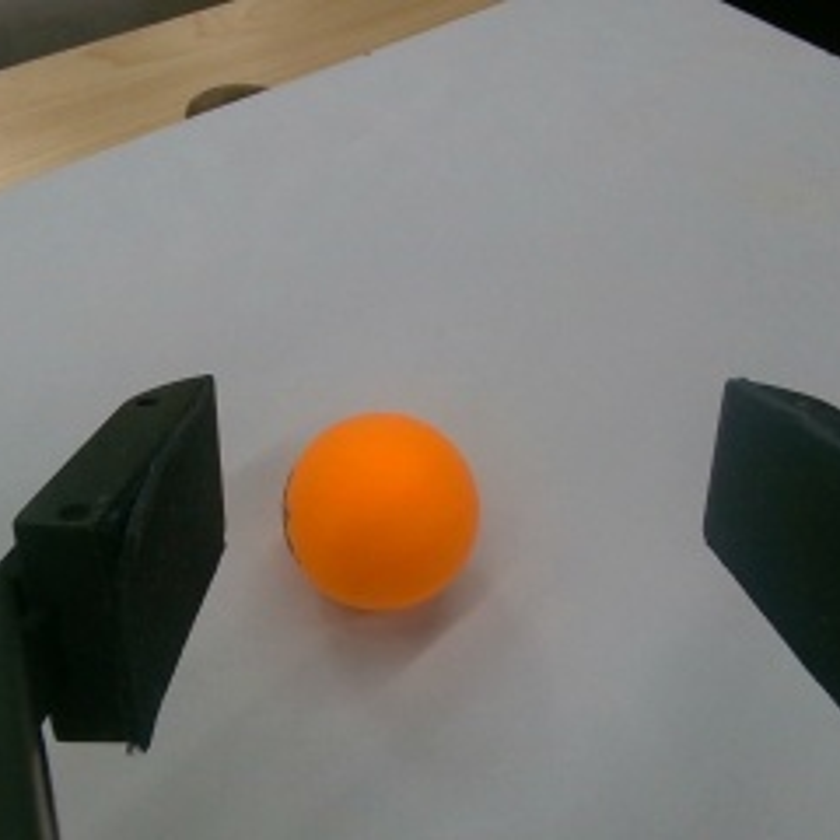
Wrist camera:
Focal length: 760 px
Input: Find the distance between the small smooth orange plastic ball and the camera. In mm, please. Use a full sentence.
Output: The small smooth orange plastic ball appears at a camera distance of 143 mm.
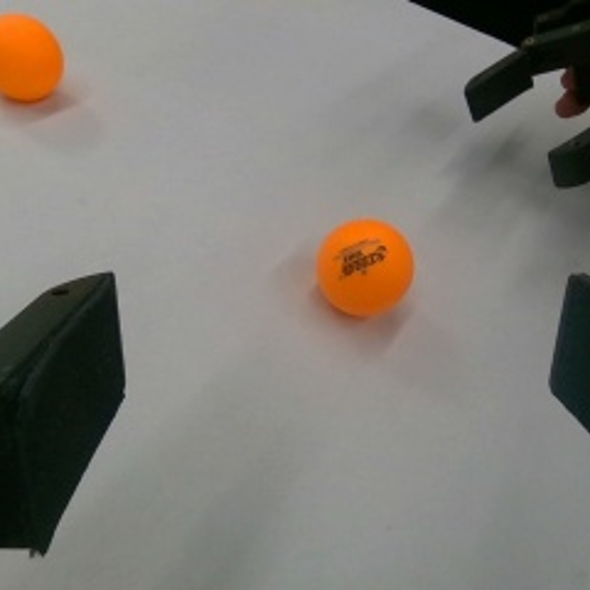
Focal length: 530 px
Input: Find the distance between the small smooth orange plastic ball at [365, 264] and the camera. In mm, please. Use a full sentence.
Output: The small smooth orange plastic ball at [365, 264] appears at a camera distance of 203 mm.
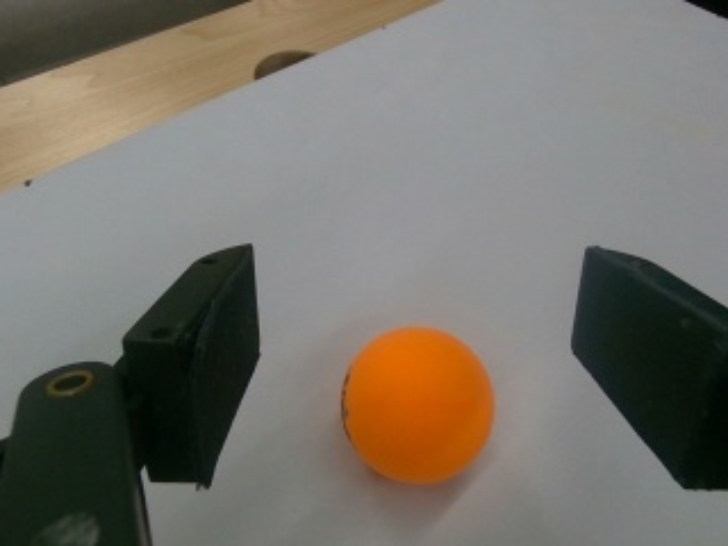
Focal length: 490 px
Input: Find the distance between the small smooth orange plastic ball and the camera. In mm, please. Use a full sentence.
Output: The small smooth orange plastic ball appears at a camera distance of 117 mm.
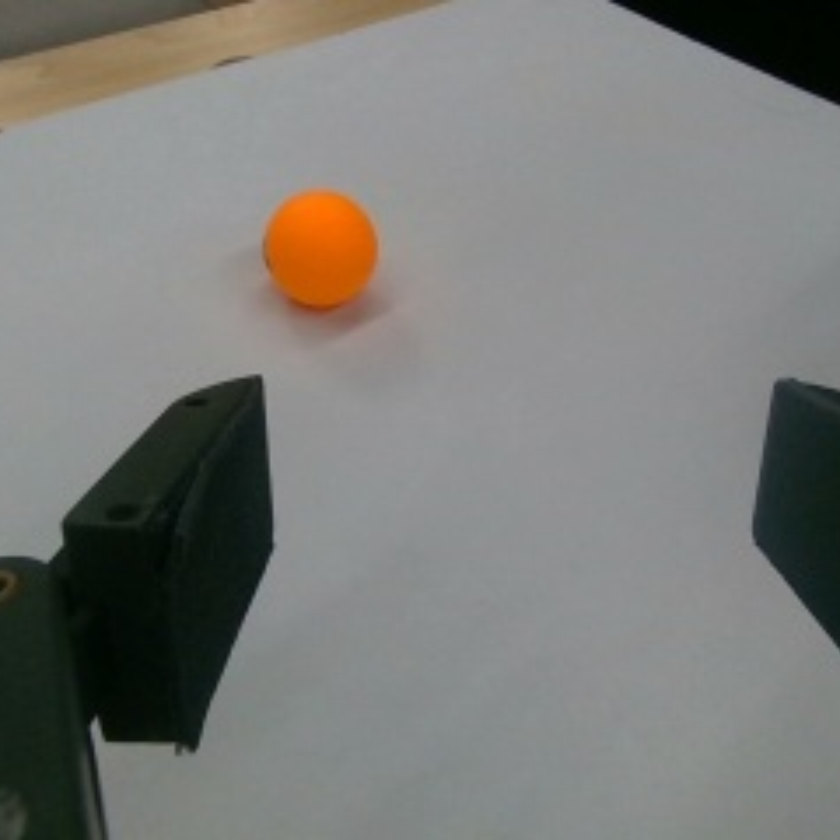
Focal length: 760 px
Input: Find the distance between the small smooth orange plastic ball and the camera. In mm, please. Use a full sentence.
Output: The small smooth orange plastic ball appears at a camera distance of 257 mm.
